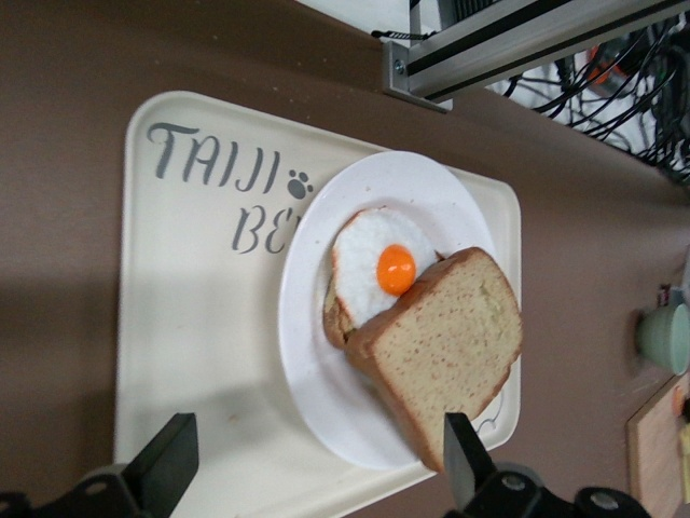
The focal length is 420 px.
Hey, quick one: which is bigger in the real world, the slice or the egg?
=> The slice
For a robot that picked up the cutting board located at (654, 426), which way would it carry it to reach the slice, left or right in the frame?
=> Left
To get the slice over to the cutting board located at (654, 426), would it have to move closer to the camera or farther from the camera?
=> Farther
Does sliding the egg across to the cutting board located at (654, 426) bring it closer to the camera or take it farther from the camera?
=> Farther
